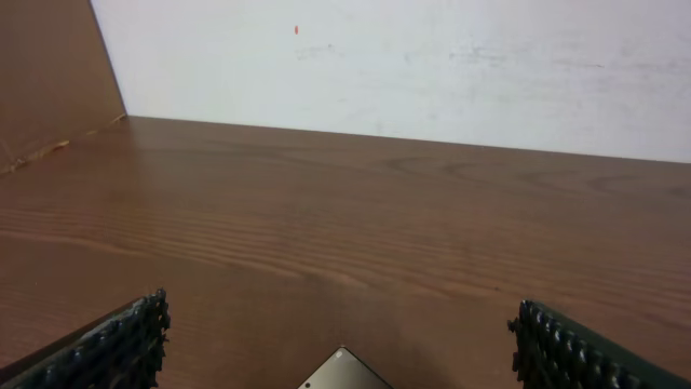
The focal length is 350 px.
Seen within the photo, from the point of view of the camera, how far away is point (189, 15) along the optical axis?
0.579 metres

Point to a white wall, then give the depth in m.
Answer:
(410, 65), 0.562 m

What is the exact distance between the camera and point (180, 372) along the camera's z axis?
249 millimetres

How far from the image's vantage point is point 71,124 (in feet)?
1.885

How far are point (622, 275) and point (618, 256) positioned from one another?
1.21 inches

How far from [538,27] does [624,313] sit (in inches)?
15.88

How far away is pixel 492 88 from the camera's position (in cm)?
55.9

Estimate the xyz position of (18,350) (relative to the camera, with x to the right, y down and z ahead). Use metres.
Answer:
(-0.246, 0.116, 0.260)

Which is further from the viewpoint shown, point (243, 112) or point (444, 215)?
point (243, 112)

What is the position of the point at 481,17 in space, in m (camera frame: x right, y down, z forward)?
(0.195, -0.260, 0.512)

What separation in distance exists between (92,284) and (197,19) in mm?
459

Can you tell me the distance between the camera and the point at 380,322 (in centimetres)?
29.1

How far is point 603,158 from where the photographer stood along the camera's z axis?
57.4cm

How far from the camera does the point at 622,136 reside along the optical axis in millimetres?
564

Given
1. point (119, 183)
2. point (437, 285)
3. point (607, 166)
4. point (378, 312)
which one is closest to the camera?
point (378, 312)

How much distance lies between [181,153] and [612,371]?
58.0cm

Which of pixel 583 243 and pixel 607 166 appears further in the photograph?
pixel 607 166

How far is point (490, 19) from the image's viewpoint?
51.2 cm
